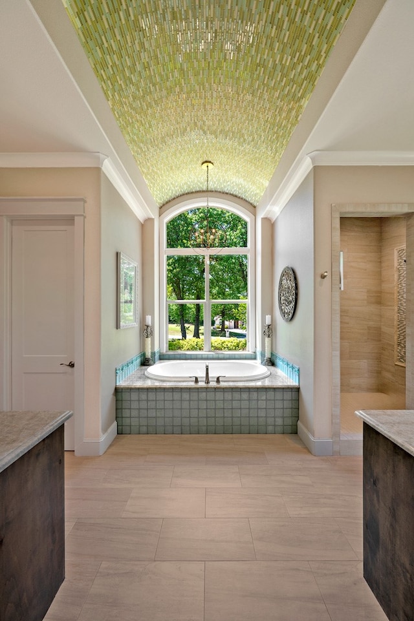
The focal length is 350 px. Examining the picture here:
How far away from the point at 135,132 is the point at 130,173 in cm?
53

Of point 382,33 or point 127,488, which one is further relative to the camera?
point 127,488

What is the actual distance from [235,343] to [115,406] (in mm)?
2463

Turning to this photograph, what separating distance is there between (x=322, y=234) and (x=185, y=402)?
210 centimetres

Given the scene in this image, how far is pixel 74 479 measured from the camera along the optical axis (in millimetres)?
2627

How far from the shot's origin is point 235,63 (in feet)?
8.44

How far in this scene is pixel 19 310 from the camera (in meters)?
3.15

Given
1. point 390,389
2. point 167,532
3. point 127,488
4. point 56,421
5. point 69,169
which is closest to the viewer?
point 56,421

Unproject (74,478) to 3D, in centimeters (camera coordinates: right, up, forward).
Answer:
(-101, -128, 263)

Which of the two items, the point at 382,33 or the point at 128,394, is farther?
the point at 128,394

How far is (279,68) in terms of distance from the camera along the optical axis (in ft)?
8.07

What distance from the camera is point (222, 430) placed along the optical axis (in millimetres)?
3531

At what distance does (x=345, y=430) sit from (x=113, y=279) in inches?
106

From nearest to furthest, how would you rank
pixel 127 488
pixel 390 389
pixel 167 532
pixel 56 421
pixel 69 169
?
pixel 56 421 < pixel 167 532 < pixel 127 488 < pixel 69 169 < pixel 390 389

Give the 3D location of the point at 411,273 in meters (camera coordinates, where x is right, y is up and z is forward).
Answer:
(1.85, 0.33, 3.13)

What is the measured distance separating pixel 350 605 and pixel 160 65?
3375mm

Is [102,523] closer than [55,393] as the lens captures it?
Yes

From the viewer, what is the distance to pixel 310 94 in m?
2.43

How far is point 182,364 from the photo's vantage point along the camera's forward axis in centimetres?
486

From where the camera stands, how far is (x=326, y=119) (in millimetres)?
2430

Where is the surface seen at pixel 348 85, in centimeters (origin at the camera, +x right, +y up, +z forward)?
(84, 133, 204)

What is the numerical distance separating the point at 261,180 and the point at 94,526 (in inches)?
156

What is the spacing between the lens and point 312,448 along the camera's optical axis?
306 cm
